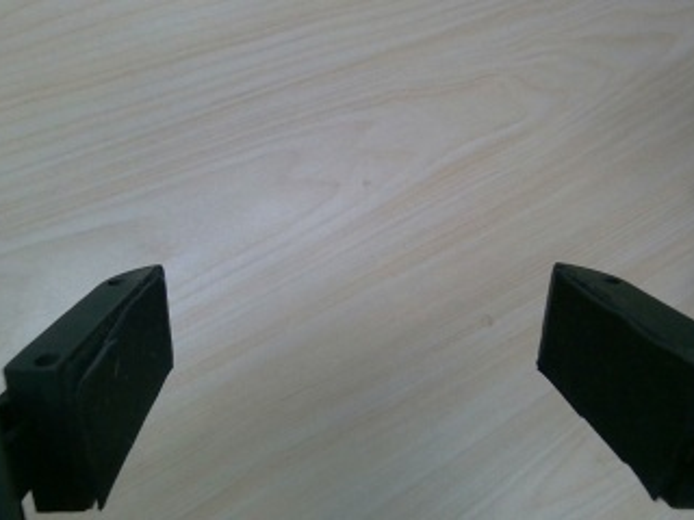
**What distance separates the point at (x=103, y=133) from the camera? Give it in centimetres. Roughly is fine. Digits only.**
19

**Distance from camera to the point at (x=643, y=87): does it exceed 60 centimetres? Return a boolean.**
False

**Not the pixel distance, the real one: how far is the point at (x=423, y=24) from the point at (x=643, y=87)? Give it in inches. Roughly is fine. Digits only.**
5

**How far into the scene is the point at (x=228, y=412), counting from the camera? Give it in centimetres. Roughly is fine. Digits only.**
18

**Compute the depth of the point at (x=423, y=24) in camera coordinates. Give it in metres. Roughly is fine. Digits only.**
0.24

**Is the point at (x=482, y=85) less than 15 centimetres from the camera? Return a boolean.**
False

